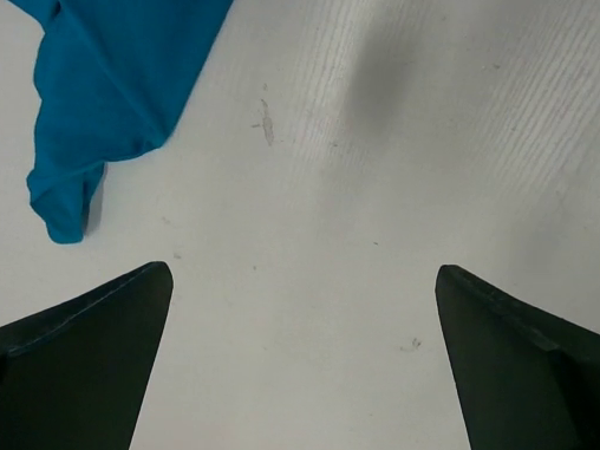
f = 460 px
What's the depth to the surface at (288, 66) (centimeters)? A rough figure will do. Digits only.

27

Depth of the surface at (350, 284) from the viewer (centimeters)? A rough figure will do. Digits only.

33

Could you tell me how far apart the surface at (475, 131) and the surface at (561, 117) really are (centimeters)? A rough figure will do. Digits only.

5

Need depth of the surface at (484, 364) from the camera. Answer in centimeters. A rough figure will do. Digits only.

11

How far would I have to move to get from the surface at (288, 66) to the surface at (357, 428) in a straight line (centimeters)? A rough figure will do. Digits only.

29

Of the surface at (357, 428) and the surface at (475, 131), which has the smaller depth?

surface at (475, 131)

